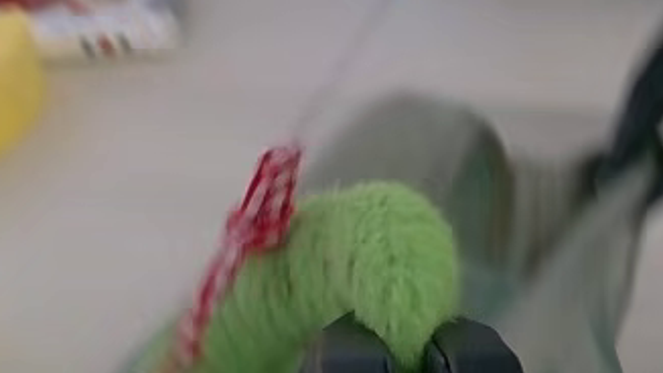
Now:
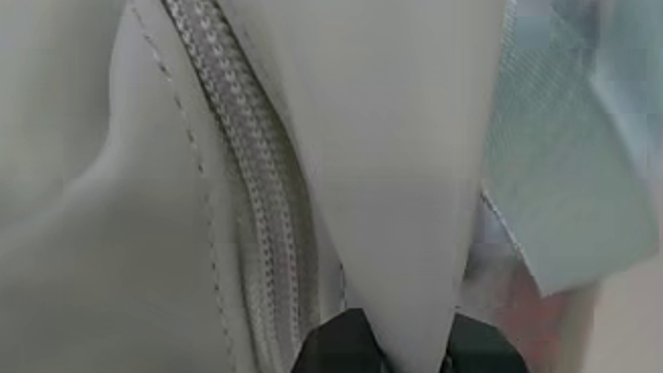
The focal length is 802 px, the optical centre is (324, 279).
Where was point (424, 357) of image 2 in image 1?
moved
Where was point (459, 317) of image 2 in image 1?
on the gripper
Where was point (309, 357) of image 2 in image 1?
on the gripper
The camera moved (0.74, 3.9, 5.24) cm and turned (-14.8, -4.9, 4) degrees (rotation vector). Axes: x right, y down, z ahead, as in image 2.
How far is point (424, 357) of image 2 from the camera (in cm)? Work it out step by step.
Match in image 1: it moved, so can't triangulate
Depth by eye ≈ 7.6 cm
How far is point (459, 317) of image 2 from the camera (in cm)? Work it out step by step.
Match in image 1: it moves with the camera, so can't triangulate
Depth by eye ≈ 7.8 cm
